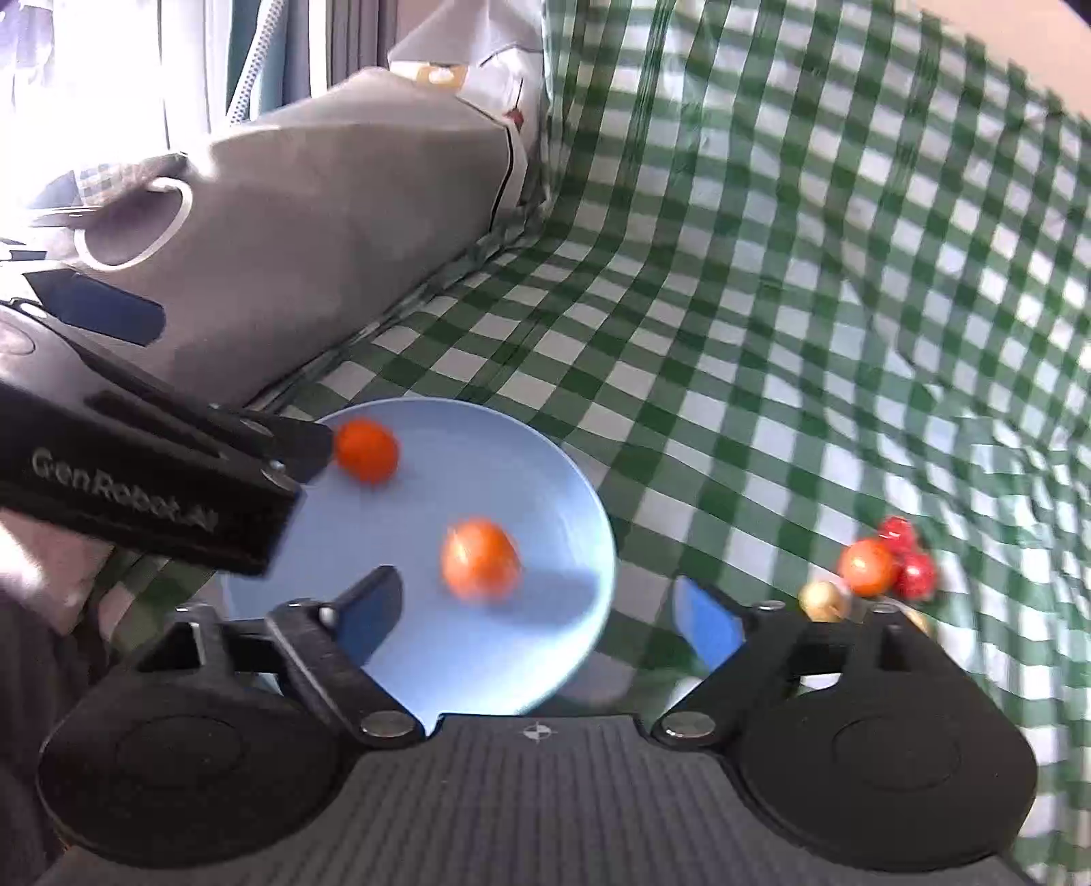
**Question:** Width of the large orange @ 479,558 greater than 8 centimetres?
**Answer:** nope

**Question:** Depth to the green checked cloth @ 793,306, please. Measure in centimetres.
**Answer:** approximately 44.8 centimetres

